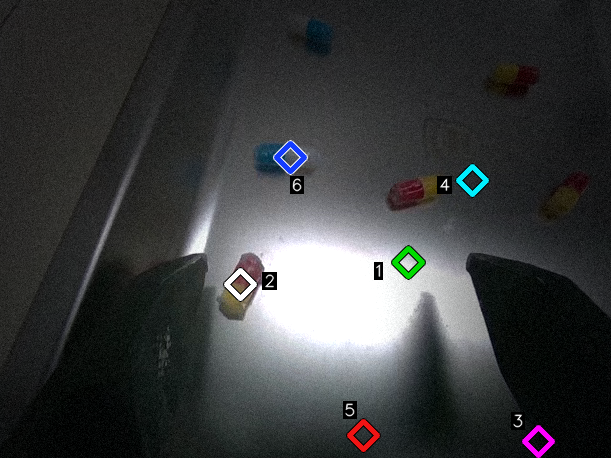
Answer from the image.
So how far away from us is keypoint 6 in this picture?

Measured from the camera, keypoint 6 is 12.7 cm away.

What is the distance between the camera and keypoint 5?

Keypoint 5 lies at roughly 9.7 cm from the camera.

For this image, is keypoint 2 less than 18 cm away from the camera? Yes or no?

yes

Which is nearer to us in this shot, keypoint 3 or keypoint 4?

Between keypoint 3 and keypoint 4, the one that comes first in depth is keypoint 3.

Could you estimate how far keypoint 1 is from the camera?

Keypoint 1 sits 11.8 cm from the camera.

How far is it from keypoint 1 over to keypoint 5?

Keypoint 1 and keypoint 5 are 5.1 cm apart.

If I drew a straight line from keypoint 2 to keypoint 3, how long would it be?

Keypoint 3 lies at a distance from keypoint 2 of about 7.7 cm.

